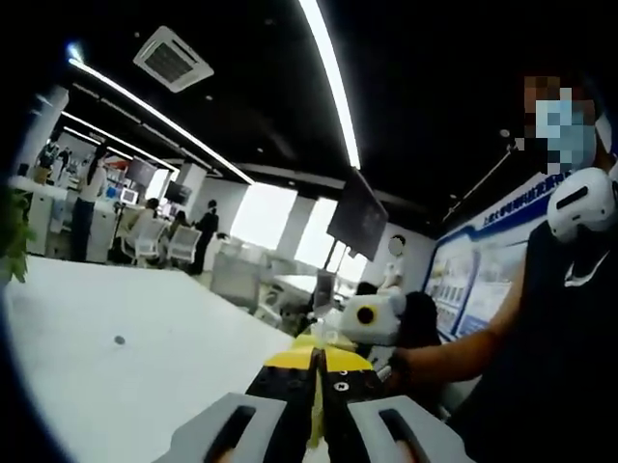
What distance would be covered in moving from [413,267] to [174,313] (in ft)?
14.718

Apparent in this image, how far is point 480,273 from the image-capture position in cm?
178.6

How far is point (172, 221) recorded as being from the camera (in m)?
2.804

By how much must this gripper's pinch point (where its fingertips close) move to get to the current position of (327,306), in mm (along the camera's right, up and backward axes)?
(52, -278, -1080)

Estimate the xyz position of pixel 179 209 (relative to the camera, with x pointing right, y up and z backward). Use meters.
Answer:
(-2.546, 0.761, -3.018)

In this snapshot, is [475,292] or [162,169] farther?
[162,169]

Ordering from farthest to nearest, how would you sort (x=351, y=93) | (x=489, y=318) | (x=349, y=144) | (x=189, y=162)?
(x=189, y=162) > (x=349, y=144) > (x=351, y=93) > (x=489, y=318)

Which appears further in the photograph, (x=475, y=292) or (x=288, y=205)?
(x=288, y=205)

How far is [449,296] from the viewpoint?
8.038 ft

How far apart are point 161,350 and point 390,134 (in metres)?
2.798

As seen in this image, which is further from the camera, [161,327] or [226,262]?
[226,262]

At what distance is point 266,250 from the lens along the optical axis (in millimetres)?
5106

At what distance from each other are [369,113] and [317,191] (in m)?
3.140

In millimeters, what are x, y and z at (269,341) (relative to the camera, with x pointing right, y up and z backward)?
(-207, -375, -776)

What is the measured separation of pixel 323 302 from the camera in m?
1.135

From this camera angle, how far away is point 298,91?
6.093 ft

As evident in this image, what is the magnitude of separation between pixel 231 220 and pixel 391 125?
4.737 meters

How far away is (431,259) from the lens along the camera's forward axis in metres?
4.171

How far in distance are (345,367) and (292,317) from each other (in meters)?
2.372

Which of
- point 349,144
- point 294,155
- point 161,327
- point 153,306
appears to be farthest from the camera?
point 294,155

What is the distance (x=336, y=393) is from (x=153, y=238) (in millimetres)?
3009

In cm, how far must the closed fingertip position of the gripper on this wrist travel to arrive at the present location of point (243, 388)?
48.7

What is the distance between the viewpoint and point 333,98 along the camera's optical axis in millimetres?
1432

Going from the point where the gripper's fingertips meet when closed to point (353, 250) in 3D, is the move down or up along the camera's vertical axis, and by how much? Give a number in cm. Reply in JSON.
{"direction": "up", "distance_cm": 5.8}

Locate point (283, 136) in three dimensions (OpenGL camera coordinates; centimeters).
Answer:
(-61.2, 194.8, -302.8)

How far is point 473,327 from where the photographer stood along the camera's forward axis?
1.486 metres

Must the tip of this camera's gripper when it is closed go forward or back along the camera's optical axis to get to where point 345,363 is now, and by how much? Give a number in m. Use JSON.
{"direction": "back", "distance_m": 0.040}
